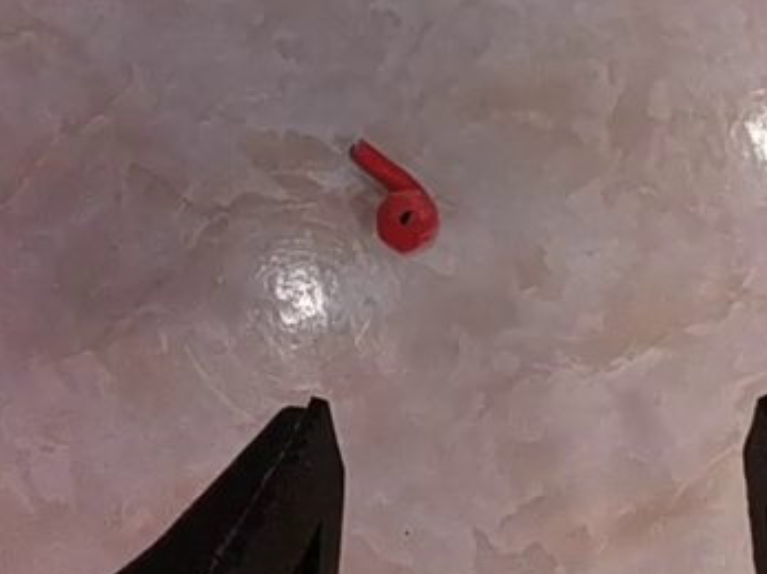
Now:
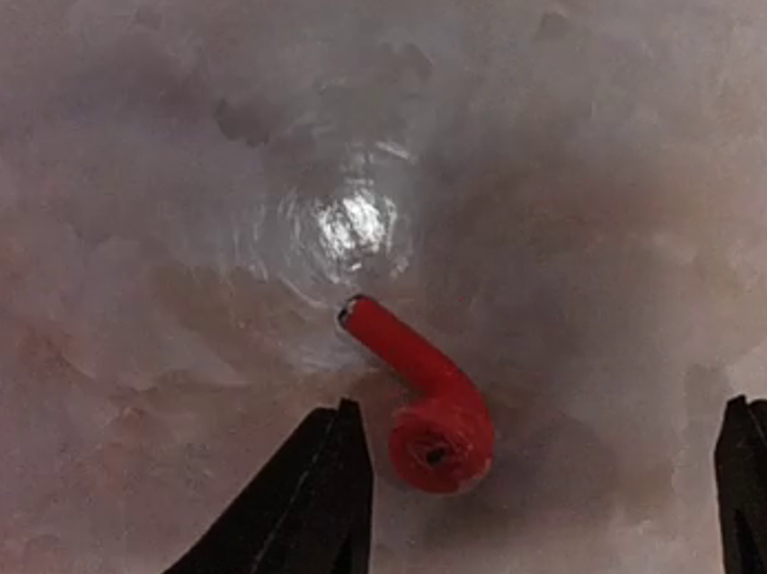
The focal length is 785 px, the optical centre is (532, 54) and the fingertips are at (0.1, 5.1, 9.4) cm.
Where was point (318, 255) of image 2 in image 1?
[336, 123]
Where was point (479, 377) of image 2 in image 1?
[429, 190]
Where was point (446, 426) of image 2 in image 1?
[413, 200]
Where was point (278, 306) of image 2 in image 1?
[312, 152]
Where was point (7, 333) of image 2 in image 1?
[136, 179]
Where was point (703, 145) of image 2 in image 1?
[557, 65]
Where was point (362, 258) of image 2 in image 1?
[361, 124]
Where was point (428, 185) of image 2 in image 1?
[399, 85]
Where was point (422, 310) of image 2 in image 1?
[396, 152]
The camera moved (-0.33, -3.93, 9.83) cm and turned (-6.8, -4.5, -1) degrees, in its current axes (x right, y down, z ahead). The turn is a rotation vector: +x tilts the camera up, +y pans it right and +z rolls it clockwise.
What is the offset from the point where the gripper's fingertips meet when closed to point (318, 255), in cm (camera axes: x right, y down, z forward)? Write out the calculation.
In image 1: (336, 123)
Lens distortion: small
Without the rotation = (336, 123) rotated by (6.8, 4.5, 1) degrees = (401, 26)
Disparity in y = 26 - 255 = -229 px
Pixels from centre = 26 - 54 = -28 px
Depth = (focal length · move down - pixels from centre · move ahead) / disparity = (785 · (-3.93) - (-28) · 9.83) / (-229) = (-3085.05 - (-275.24)) / (-229) = -2809.81 / (-229) = 12.3 cm
Right of the camera ≈ -3.5 cm
Down from the camera ≈ 3.3 cm
Offset = (right, down, depth) - fingertips = (-3.5, 3.3, 12.3) - (0.1, 5.1, 9.4) = (-3.6, -1.8, 2.9) cm
Would closing now pinch that exact spot? no
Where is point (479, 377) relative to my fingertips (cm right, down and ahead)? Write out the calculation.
In image 1: (429, 190)
Lens distortion: large, but it mostly cancels out here
Without the rotation = (429, 190) rotated by (6.8, 4.5, 1) degrees = (491, 94)
Disparity in y = 94 - 377 = -283 px
Pixels from centre = 94 - 54 = 40 px
Depth = (focal length · move down - pixels from centre · move ahead) / disparity = (785 · (-3.93) - 40 · 9.83) / (-283) = (-3085.05 - 393.2) / (-283) = -3478.25 / (-283) = 12.3 cm
Right of the camera ≈ -0.9 cm
Down from the camera ≈ 5.4 cm
Offset = (right, down, depth) - fingertips = (-0.9, 5.4, 12.3) - (0.1, 5.1, 9.4) = (-1.0, 0.3, 2.9) cm
Would closing now pinch that exact spot? no
